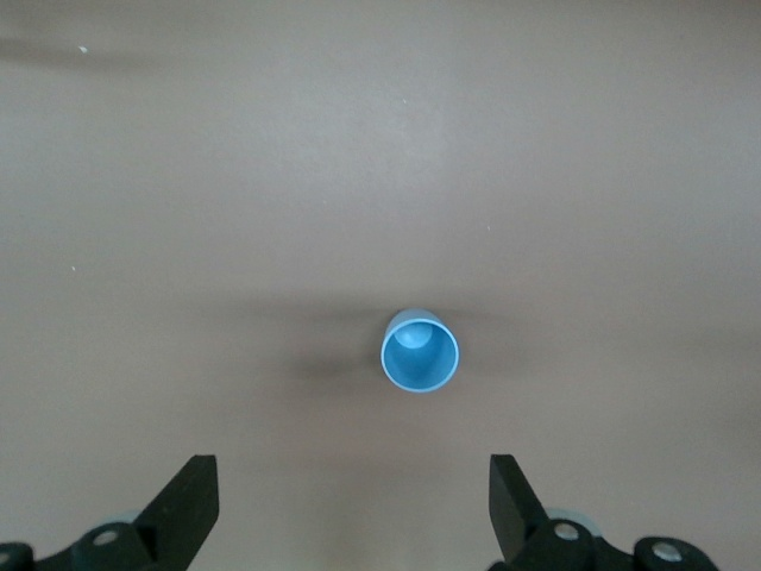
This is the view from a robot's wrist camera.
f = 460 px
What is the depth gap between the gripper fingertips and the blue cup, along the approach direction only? 0.381 m along the approach axis.
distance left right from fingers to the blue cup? 0.051 m to the right, more or less.
